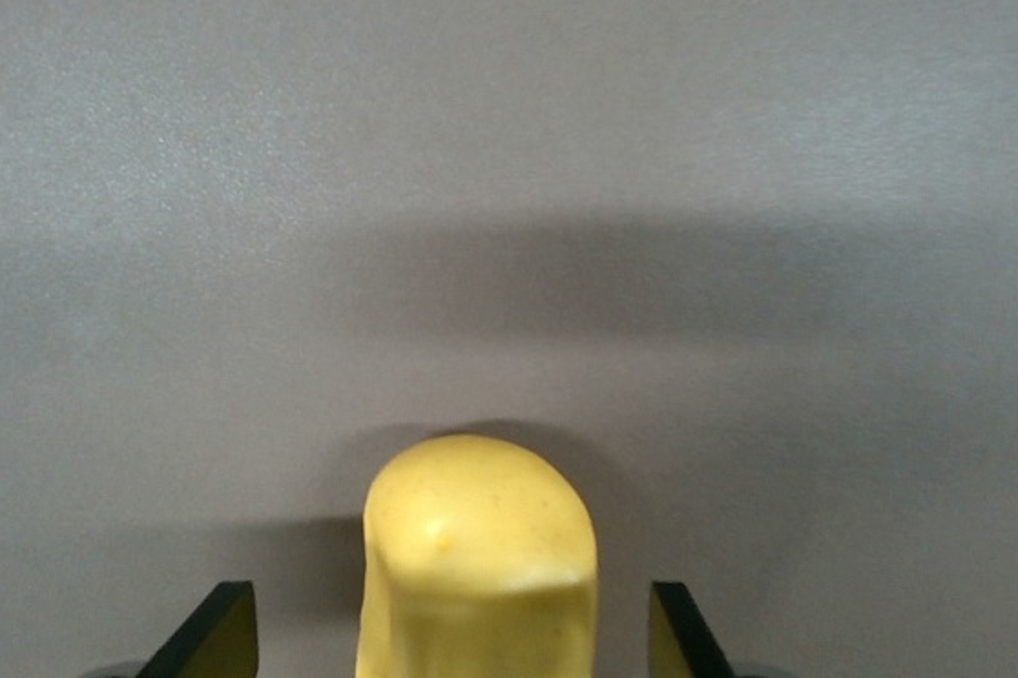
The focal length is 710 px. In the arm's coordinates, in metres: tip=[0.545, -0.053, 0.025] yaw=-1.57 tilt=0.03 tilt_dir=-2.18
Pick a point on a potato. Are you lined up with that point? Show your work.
Potato: pixel (478, 613)
Where the gripper would land: (453, 632)
Error right in the picture ~ 0.006 m
Error up in the picture ~ 0.013 m
Picture right, in the arm's axes = (cos(yaw), sin(yaw)) = (cos(-1.57), sin(-1.57)) = (0.001, -1.000)
Picture up, in the arm's axes = (-sin(yaw), cos(yaw)) = (1.000, 0.001)
Move = error right * picture right + error up * picture up = 0.006 * (0.001, -1.000) + 0.013 * (1.000, 0.001) = (0.013, -0.006) m
New position = tip + move = (0.545, -0.053) + (0.013, -0.006) = (0.558, -0.059) m
Length of the move = sqrt(0.013**2 + (-0.006)**2) = 0.014 m
Lined up (within 0.02 m)? 0.014 < 0.02, so yes
